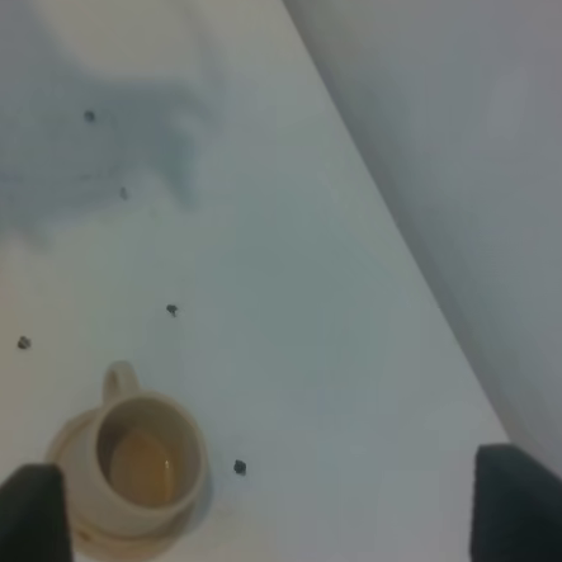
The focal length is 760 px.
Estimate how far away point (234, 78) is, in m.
0.571
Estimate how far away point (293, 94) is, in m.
0.598
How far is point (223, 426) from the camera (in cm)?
41.3
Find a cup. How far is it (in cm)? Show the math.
Location: (136, 464)
Edges: (99, 529), (172, 399)
Size in pixels = √((172 − 99)² + (529 − 399)²) = 149 px
Real size ≈ 6.4 cm
Distance from the camera = focal length × real size ÷ size in pixels = 760 × 6.4 ÷ 149 = 32.6 cm
